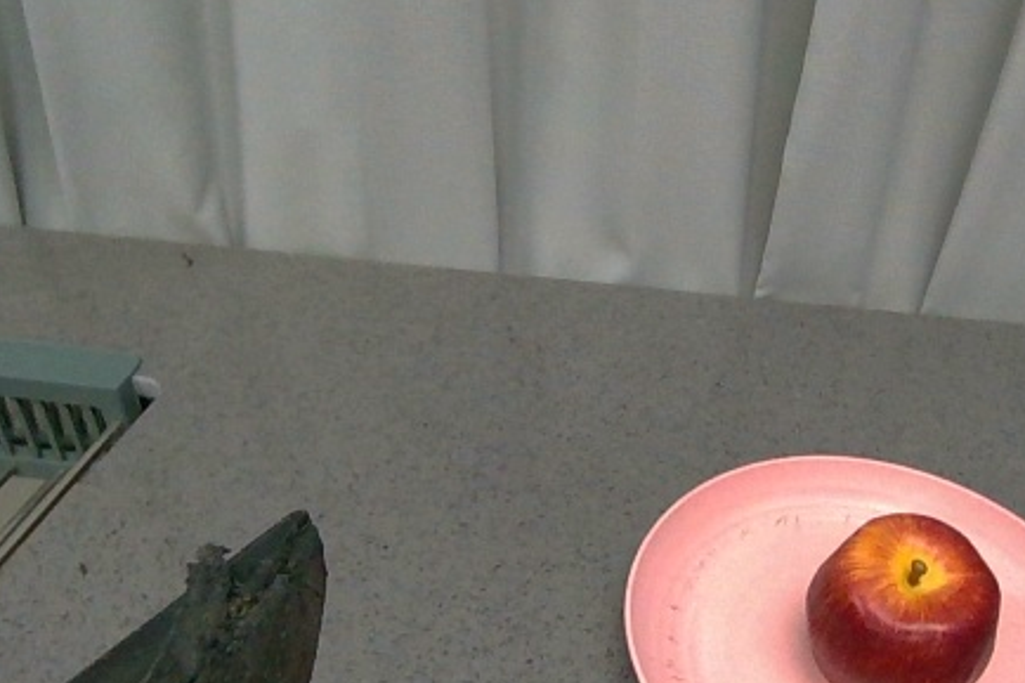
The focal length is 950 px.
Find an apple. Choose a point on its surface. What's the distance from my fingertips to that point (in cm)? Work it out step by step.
Where the fingertips would meet: pixel (714, 542), depth ≈ 10.2 cm
Apple: pixel (901, 606), depth ≈ 37.7 cm
Ahead = object depth - fingertip depth = 37.7 - 10.2 = 27.5 cm
Right of the fingertips ≈ 10.3 cm
Down from the fingertips ≈ 7.6 cm
Distance = √(ahead² + right² + down²) = √(27.5² + 10.3² + 7.6²) = 30.3 cm
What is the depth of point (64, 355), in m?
0.622
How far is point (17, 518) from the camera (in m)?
0.586
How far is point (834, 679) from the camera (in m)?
0.396
